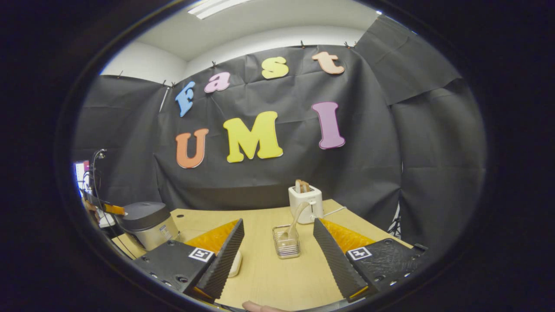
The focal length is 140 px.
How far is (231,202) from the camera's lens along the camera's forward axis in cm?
85.6

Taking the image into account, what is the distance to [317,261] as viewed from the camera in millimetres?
330

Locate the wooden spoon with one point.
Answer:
(295, 219)

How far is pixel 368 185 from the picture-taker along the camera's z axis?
73.2 cm

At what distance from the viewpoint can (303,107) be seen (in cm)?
76.9

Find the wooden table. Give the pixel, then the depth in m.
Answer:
(269, 273), 0.303 m

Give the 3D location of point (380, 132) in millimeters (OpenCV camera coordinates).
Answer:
(628, -252, 671)

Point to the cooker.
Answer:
[145,221]

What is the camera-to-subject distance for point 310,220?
57.3 cm

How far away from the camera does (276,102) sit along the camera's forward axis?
31.21 inches

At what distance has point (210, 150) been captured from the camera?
0.837 m

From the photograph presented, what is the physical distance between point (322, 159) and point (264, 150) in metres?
0.337

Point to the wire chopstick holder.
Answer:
(286, 242)

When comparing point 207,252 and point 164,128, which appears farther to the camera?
point 164,128

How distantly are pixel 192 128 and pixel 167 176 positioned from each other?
45.4cm

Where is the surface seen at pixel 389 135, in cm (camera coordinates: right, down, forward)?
(69.3, -23.5, 65.5)

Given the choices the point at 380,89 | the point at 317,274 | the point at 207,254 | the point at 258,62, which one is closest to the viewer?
the point at 207,254

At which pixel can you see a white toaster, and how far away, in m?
(297, 199), 0.580 m

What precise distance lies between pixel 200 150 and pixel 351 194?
99.5cm

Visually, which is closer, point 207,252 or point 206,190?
point 207,252

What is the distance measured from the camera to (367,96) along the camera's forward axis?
654 millimetres

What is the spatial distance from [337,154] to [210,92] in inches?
38.72
